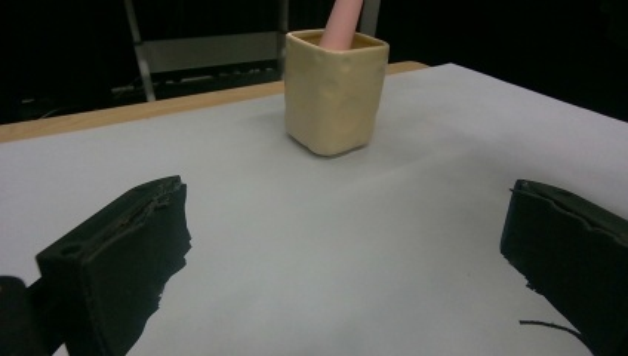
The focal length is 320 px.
Give the pixel coordinates of the cup. Answer: (335,89)
Locate the pink handle and estimate the distance from the camera (meters). Answer: (344,21), 0.302 m
How far back is the surface at (83,95) relative to the surface at (362,117), as seen by the camera? Answer: Something like 1.154 m.
